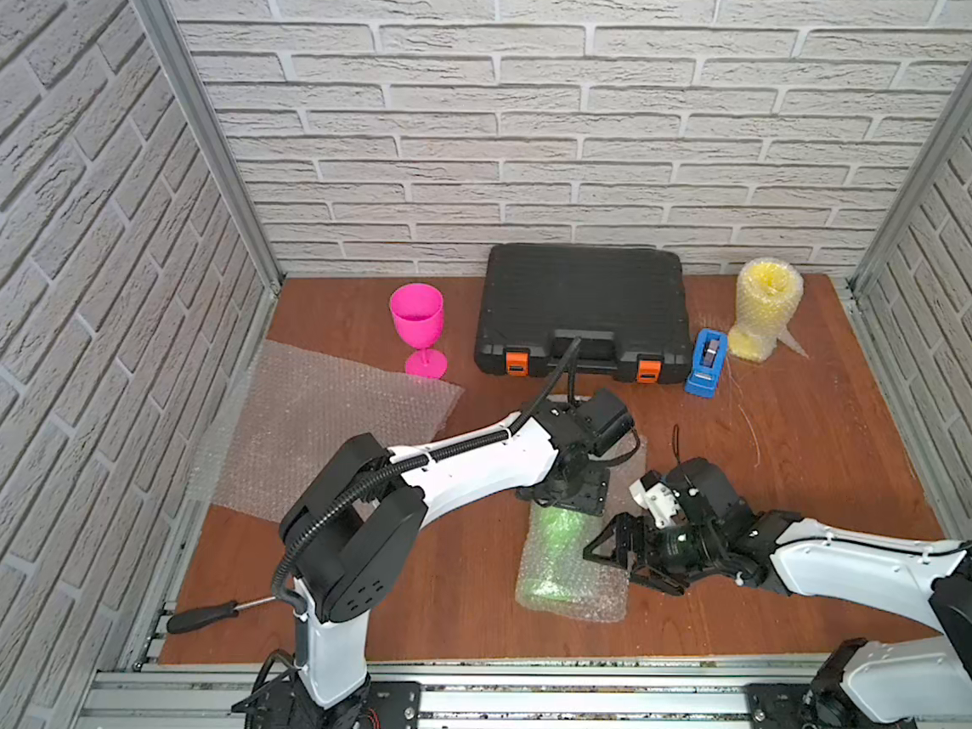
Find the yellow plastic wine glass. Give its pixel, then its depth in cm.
(771, 290), 101.2 cm
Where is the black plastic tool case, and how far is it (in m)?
(624, 314), 1.073 m
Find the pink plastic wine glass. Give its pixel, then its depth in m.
(415, 306), 0.991 m
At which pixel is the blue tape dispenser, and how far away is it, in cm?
(711, 347), 105.4 cm
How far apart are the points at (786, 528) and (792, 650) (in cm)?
27.5
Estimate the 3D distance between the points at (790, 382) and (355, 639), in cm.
82.0
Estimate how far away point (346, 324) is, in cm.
115.9
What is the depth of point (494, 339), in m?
1.036
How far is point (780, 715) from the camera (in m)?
0.752
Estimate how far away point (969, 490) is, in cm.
95.9
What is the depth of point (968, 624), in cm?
43.8
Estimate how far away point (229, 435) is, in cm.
100.5
